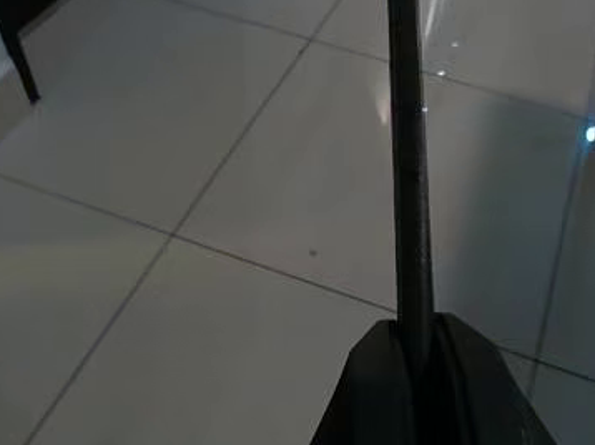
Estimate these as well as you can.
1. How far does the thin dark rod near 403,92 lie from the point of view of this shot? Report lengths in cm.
About 10.6cm from the camera.
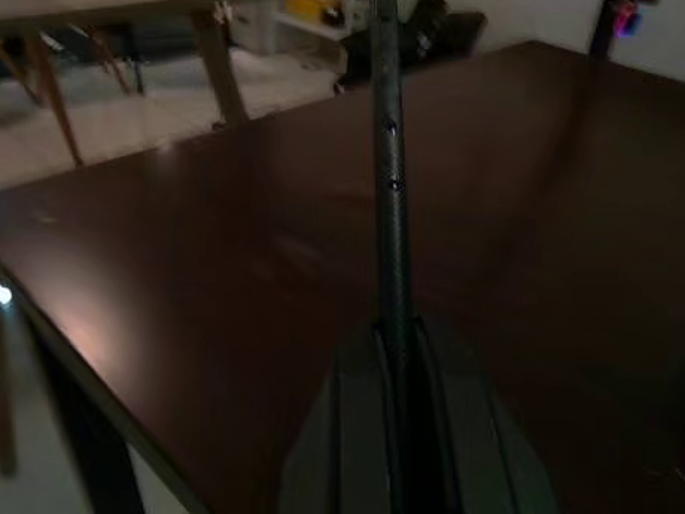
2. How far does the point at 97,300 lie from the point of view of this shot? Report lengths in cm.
About 29.0cm from the camera.
